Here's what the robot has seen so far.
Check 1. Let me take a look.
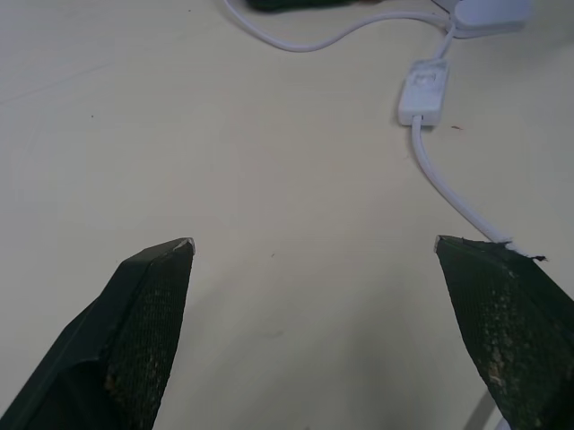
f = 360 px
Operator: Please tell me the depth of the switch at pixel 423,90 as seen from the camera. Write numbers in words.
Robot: Nine inches.
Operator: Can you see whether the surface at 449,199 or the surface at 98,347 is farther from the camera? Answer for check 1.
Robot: The surface at 449,199.
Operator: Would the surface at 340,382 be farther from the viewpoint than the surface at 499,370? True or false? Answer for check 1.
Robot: True.
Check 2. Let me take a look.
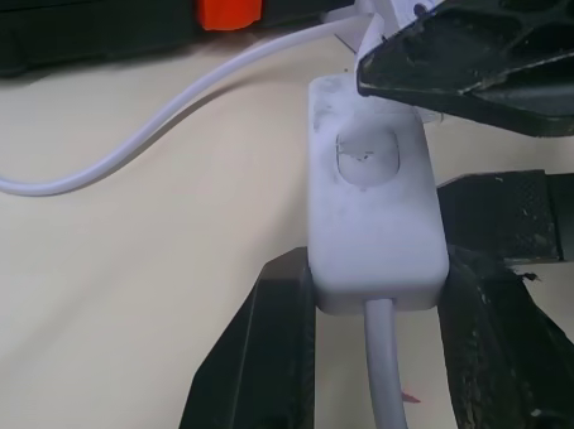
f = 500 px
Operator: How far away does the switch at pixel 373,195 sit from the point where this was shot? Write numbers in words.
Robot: Three inches.
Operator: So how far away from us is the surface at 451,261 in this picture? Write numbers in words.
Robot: Three inches.
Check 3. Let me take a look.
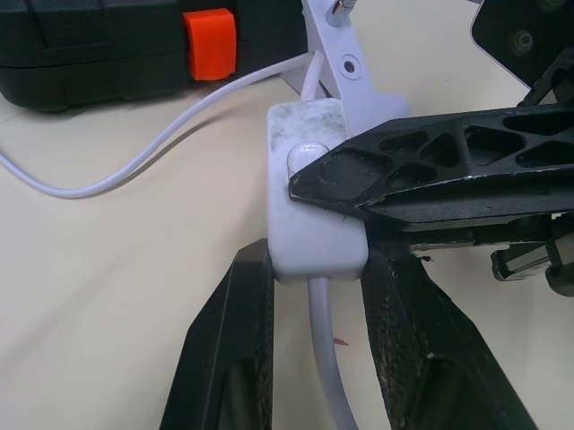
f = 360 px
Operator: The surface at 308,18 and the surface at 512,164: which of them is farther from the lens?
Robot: The surface at 308,18.
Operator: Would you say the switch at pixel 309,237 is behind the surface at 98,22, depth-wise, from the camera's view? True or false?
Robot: False.
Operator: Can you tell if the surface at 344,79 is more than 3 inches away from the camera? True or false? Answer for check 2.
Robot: True.
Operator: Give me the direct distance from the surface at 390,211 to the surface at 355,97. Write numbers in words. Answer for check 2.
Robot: One inch.
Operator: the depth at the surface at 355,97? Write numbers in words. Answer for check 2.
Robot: Four inches.
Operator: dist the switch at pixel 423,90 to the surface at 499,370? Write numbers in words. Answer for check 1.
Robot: Seven inches.
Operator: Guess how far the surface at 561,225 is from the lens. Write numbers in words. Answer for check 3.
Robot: Four inches.
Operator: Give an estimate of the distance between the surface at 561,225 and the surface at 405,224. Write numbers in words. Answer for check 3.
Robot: Two inches.
